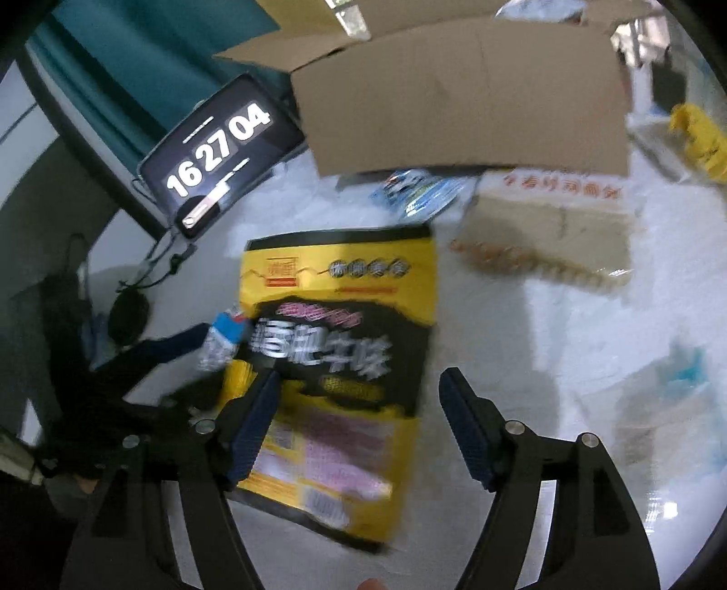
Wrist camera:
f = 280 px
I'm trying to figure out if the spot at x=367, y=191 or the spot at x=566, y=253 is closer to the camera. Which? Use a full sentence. Comparing the spot at x=367, y=191 and the spot at x=566, y=253, the smaller distance from the camera belongs to the spot at x=566, y=253.
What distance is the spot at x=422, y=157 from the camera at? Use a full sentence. In this image, the depth of the spot at x=422, y=157 is roughly 184mm.
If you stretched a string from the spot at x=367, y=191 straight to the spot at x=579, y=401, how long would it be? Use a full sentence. The real-world distance between the spot at x=367, y=191 and the spot at x=579, y=401 is approximately 224mm.
